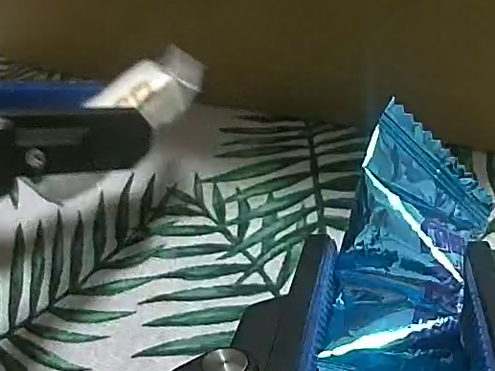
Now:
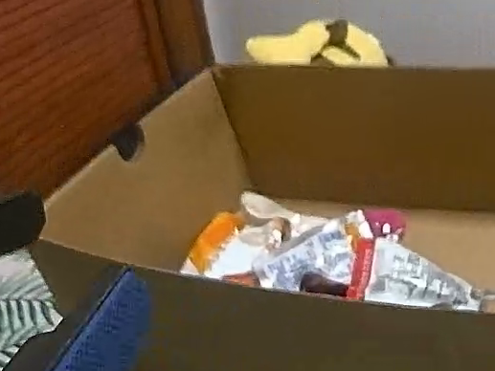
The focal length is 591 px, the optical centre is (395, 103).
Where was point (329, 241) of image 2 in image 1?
out of view
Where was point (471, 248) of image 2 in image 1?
out of view
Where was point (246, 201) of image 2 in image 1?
out of view
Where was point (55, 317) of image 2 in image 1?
out of view
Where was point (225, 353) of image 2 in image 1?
out of view
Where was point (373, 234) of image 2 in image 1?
out of view
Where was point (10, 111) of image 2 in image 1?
out of view
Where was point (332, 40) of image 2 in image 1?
out of view
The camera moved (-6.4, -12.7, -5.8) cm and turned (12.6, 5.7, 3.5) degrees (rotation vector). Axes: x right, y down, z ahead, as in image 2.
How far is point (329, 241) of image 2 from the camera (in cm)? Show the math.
Same point in image 1: out of view, so can't triangulate
Depth by eye ≈ 38.9 cm
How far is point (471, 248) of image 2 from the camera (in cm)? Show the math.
Same point in image 1: out of view, so can't triangulate
Depth by eye ≈ 43.1 cm
